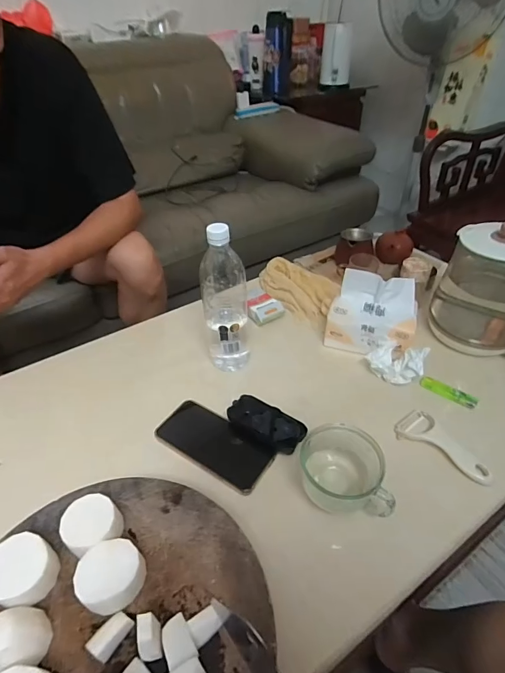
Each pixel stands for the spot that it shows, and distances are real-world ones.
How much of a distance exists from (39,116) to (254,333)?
633 millimetres

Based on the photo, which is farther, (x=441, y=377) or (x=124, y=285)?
(x=124, y=285)

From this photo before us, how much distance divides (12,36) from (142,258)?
0.45 metres

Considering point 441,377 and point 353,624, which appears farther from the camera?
point 441,377

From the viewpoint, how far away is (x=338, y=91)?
75.35 inches

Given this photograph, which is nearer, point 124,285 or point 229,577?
point 229,577

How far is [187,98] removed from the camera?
162.2 cm

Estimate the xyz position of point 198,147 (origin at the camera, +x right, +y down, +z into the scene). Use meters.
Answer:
(-0.216, -0.749, 1.519)

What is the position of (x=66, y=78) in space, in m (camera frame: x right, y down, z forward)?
(-0.371, -0.516, 0.764)

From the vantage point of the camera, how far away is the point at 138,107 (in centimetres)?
153.6

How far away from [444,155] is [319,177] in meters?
0.74

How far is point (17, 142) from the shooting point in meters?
0.80

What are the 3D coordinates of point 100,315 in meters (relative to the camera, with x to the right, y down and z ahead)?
(-0.445, -0.060, 1.121)

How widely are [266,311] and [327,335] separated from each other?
5.05 inches

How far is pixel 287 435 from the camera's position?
535 mm

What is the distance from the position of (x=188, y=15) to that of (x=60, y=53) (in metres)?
1.43

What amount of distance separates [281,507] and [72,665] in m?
0.25

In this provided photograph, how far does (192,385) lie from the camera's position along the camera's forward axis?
2.469 ft

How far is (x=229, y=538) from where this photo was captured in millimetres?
405

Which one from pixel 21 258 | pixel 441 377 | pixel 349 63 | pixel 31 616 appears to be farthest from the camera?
pixel 349 63

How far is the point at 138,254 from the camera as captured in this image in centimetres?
83.5

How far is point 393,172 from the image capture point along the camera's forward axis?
1.97m

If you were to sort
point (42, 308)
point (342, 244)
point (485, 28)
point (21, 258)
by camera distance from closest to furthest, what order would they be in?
point (21, 258) → point (342, 244) → point (42, 308) → point (485, 28)
